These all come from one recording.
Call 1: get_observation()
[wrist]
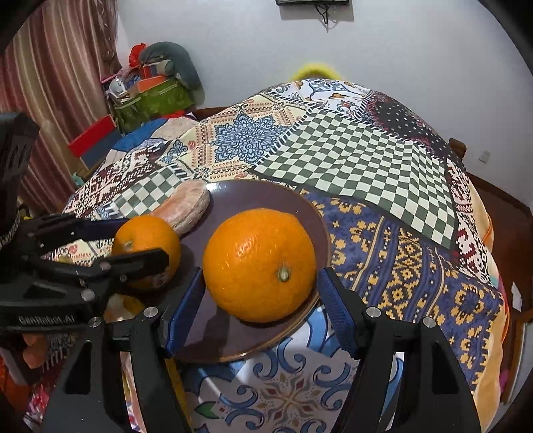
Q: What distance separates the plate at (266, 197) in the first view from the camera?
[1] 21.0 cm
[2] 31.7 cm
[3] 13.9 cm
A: [1]
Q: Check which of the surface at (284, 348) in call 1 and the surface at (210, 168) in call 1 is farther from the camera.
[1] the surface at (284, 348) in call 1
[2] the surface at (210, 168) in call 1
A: [2]
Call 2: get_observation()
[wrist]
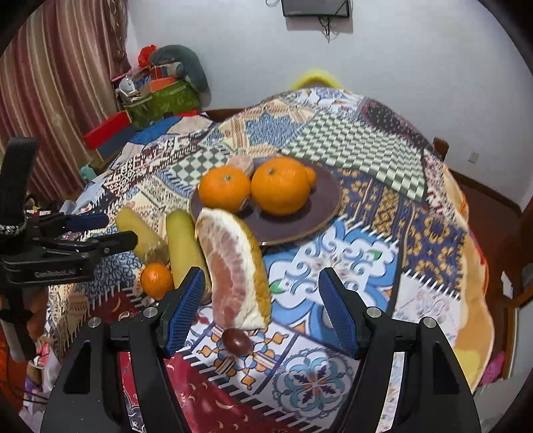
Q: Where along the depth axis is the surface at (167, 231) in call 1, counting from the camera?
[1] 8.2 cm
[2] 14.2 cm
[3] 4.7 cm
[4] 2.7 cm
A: [2]
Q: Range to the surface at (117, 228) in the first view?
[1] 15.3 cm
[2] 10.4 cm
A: [1]
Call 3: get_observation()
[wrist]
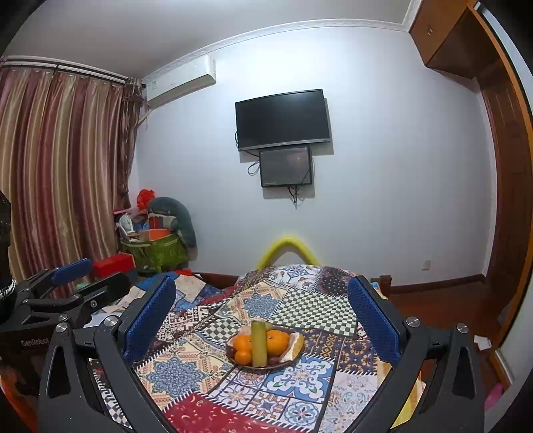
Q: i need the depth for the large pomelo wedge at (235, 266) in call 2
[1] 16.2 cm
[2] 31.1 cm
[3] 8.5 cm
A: [1]
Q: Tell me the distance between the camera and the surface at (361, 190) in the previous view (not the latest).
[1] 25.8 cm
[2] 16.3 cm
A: [1]
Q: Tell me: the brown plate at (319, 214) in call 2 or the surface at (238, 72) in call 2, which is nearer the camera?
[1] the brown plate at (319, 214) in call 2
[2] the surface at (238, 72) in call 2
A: [1]
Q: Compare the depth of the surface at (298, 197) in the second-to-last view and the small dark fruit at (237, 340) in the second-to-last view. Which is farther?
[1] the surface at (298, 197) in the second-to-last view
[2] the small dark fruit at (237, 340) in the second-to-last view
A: [1]
